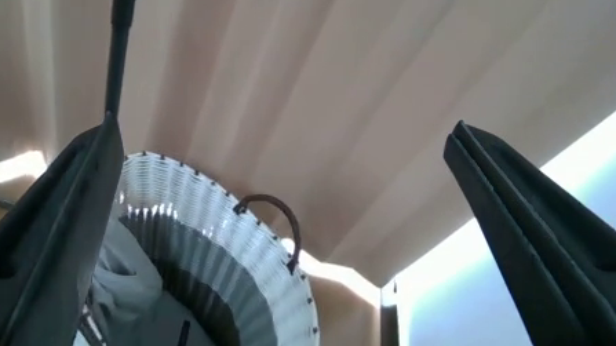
| distance camera to the surface at (x=188, y=212) (metres) | 0.842 |
| dist the surface at (x=251, y=210) to the surface at (x=188, y=212) (metres) | 0.137 |
| straight-line distance the surface at (x=412, y=219) to the surface at (x=14, y=98) (metres) | 0.959 |
| nearer the camera, the surface at (x=127, y=250) or the surface at (x=251, y=210) | surface at (x=127, y=250) |
| the surface at (x=412, y=219) camera range (metres) | 1.098 |
| straight-line distance the surface at (x=572, y=138) to the surface at (x=201, y=261) (metres) | 0.726 |
| depth of the surface at (x=14, y=98) (metres) | 0.923 |
